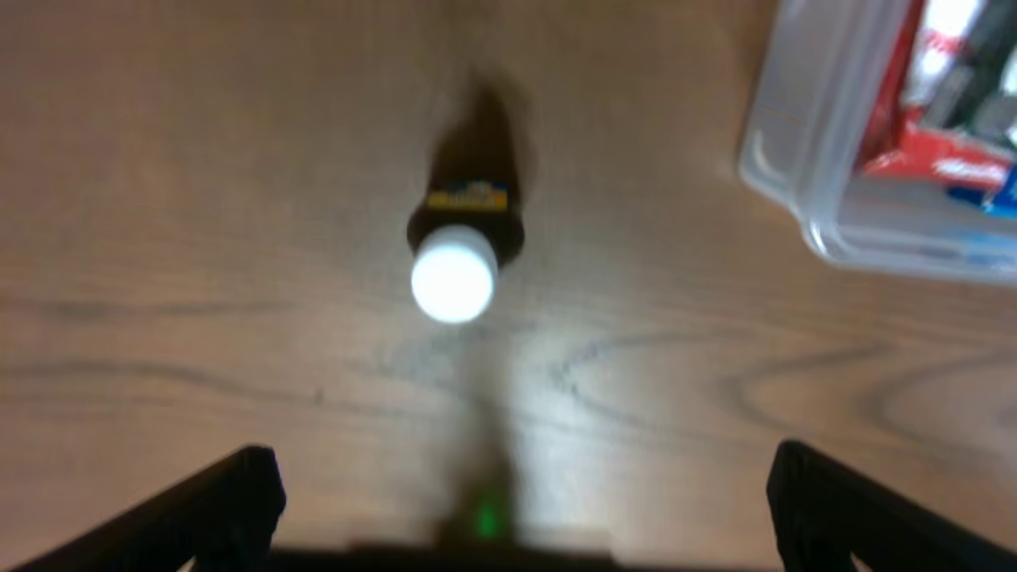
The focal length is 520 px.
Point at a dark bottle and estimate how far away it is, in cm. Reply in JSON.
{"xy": [464, 231], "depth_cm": 18.5}
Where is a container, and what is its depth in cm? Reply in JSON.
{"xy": [860, 207], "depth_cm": 28.3}
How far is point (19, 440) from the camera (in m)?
0.346
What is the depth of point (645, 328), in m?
0.313
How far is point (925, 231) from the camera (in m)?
0.288
